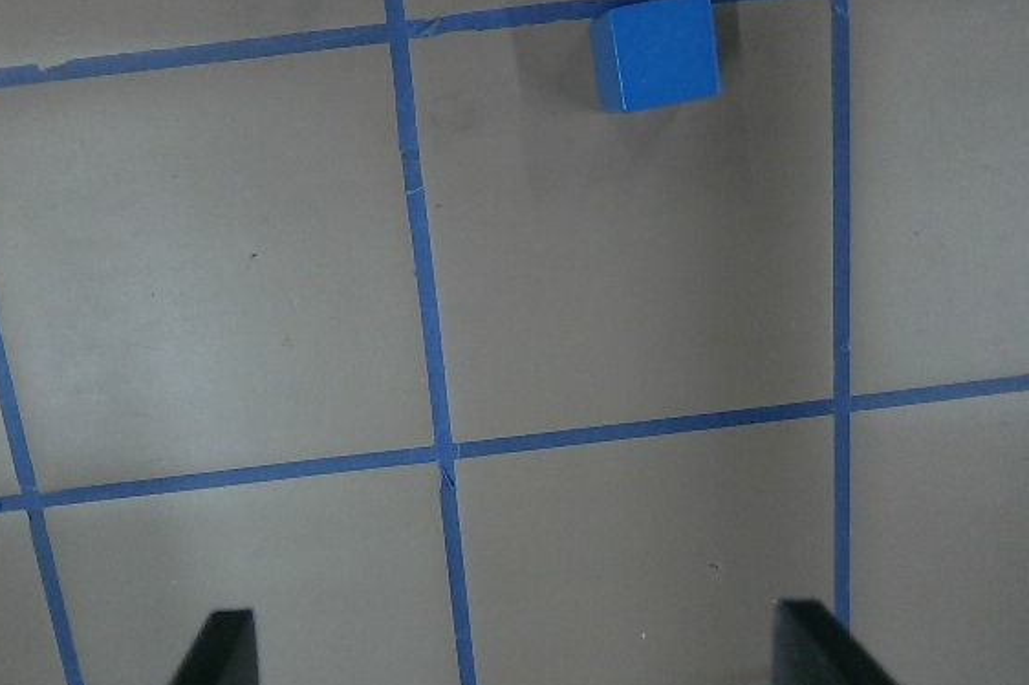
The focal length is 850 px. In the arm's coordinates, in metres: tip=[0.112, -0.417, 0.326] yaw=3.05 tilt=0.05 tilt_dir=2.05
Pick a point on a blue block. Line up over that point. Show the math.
Blue block: pixel (652, 46)
Spot straight below the gripper: (452, 328)
Gap right in the image ≈ 0.097 m
Gap up in the image ≈ 0.144 m
Image right, in the arm's axes = (cos(yaw), sin(yaw)) = (cos(3.05), sin(3.05)) = (-0.996, 0.091)
Image up, in the arm's axes = (-sin(yaw), cos(yaw)) = (-0.091, -0.996)
Move = gap right · image right + gap up · image up = 0.097 · (-0.996, 0.091) + 0.144 · (-0.091, -0.996) = (-0.110, -0.135) m
Target = tip + move = (0.112, -0.417) + (-0.110, -0.135) = (0.002, -0.552) m
Distance to move = √((-0.110)² + (-0.135)²) = 0.174 m
Lined up before moving (within 0.02 m)? 0.174 ≥ 0.02, so no
